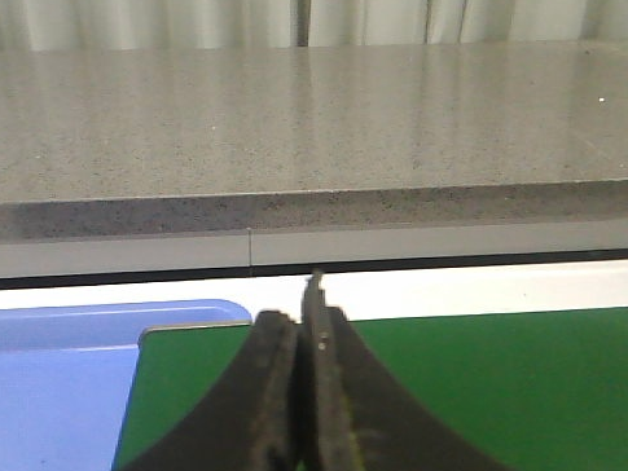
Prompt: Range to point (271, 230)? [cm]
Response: 62.7 centimeters.

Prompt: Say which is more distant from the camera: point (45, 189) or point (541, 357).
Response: Point (45, 189).

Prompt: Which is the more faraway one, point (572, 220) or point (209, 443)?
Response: Point (572, 220).

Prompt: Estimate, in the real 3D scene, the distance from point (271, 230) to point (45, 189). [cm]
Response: 22.1 centimeters.

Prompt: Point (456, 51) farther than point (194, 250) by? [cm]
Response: 49.9 centimeters.

